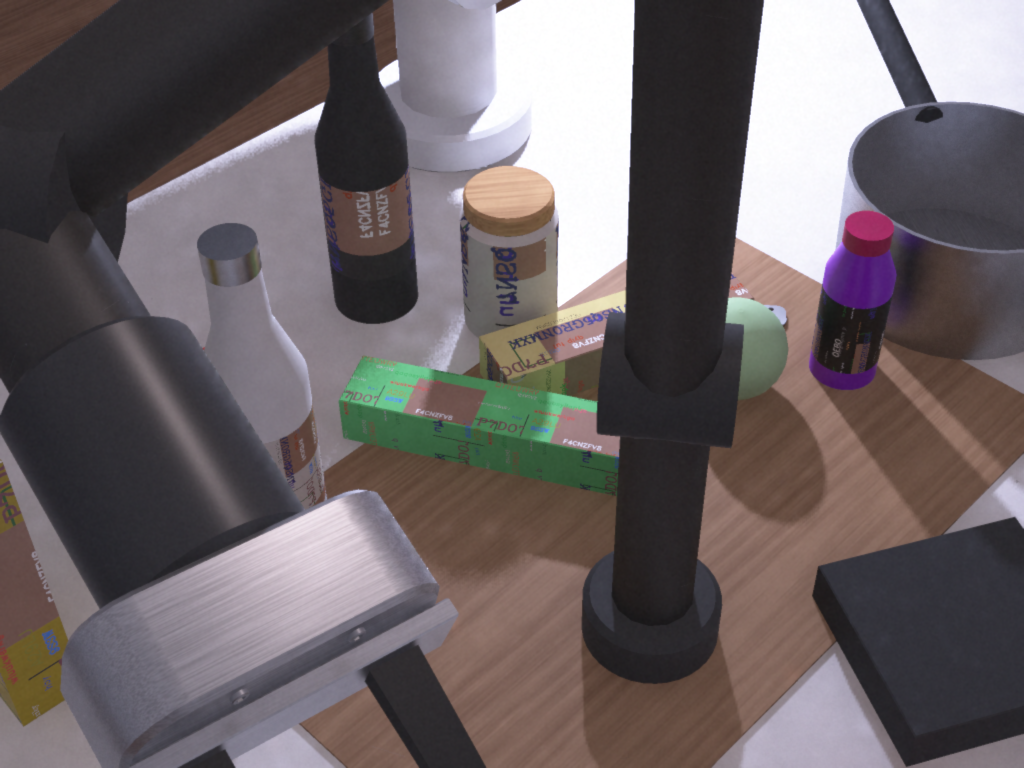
Need depth of the bottle at (365,186) from the camera.
The bottle at (365,186) appears at a camera distance of 38.3 inches.
Which is the more faraway one, the box at (935,636) or the jar at (508,248)?
In terms of distance to the camera, between the box at (935,636) and the jar at (508,248) the larger belongs to the jar.
Which has the larger distance to the camera, the spot at (718,177) or the spot at (439,171)?
For the spot at (718,177) versus the spot at (439,171), the deeper object is the spot at (439,171).
Which is nearer to the camera, would you say: the spot at (41,64) or the spot at (486,426)?
Looking at the spot at (41,64) and the spot at (486,426), what sits nearer the lens is the spot at (41,64).
Looking at this photo, what's the depth of the spot at (520,430)?
Seen from the camera, the spot at (520,430) lies at a depth of 36.5 inches.
how far is it the spot at (41,64) to the box at (935,636)
The actual distance between the spot at (41,64) and the box at (935,636) is close to 22.8 inches.
depth check: the spot at (625,101) vs the spot at (593,342), which is farther
As for the spot at (625,101) and the spot at (593,342), the farther away is the spot at (625,101).
